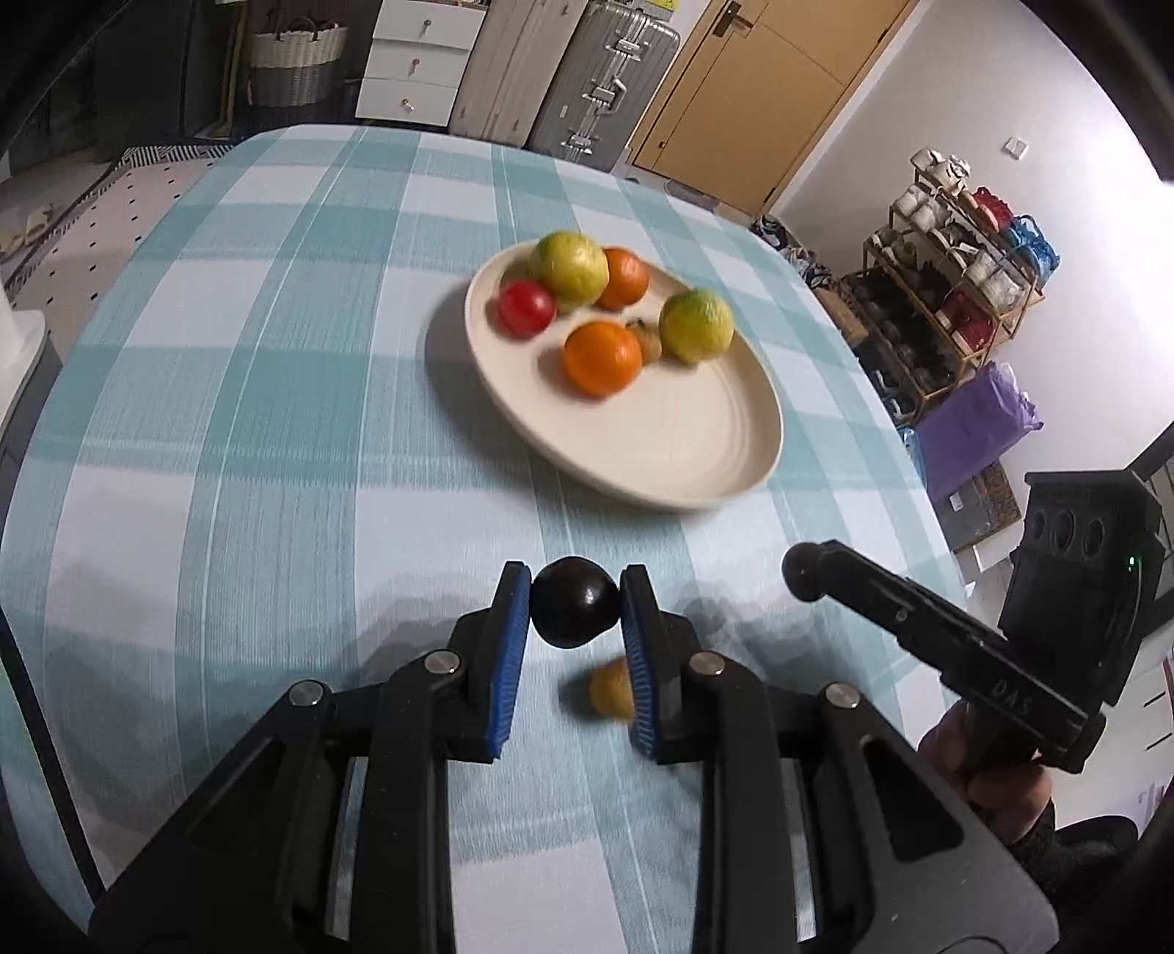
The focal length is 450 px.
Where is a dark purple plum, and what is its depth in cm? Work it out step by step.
Location: (574, 610)
Edge pixels: (551, 563), (594, 639)
Size in pixels = √((594 − 551)² + (639 − 563)²) = 87 px
Real size ≈ 2.4 cm
Distance from the camera = focal length × real size ÷ size in pixels = 450 × 2.4 ÷ 87 = 12.4 cm
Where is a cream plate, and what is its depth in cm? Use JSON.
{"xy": [682, 439], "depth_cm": 25.1}
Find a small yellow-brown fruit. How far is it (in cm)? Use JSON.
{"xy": [610, 688], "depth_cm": 14.3}
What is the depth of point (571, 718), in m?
0.15
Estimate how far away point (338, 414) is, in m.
0.18
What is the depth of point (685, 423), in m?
0.26
